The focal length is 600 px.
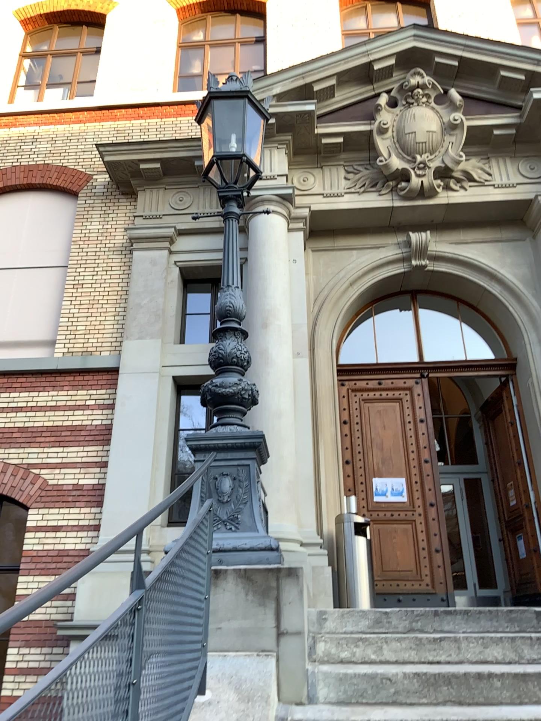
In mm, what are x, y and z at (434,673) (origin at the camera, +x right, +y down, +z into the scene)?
(747, 1454, 2719)

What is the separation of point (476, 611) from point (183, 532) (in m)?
1.92

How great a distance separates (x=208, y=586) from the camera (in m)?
2.98

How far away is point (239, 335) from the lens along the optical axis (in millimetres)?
3971

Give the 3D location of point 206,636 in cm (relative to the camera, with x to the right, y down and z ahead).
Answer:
(-26, 115, 242)

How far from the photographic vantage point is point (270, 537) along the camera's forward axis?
320 cm

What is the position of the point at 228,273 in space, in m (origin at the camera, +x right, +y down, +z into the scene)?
(-0.29, -0.56, 4.22)

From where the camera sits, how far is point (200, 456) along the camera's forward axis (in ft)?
11.6

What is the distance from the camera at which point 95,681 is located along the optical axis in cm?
147

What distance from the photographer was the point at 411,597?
3549mm

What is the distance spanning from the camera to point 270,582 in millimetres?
2994

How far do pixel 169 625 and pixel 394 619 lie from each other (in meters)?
1.74

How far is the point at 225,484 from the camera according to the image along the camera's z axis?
3.41 meters

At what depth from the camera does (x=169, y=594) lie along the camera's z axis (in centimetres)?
216
